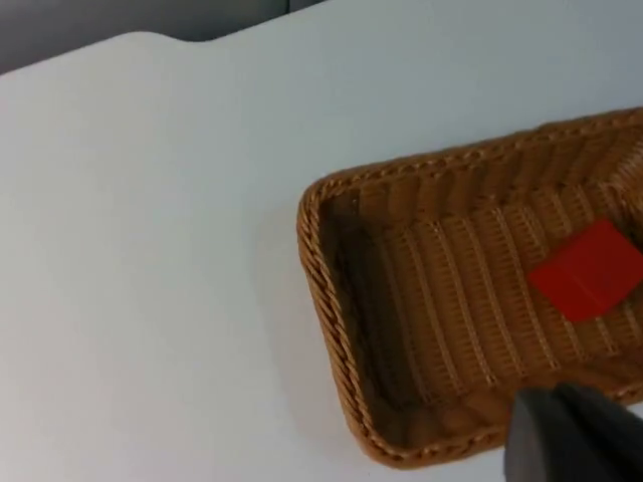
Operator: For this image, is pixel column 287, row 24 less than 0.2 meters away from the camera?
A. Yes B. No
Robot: B
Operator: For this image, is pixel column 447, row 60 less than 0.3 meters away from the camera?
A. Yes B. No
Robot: B
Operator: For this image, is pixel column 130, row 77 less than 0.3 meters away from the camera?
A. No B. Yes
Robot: A
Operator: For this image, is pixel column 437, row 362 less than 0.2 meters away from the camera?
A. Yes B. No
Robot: B
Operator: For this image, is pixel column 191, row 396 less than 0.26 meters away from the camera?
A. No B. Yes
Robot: A
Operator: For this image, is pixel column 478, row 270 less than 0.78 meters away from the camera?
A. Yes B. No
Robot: A
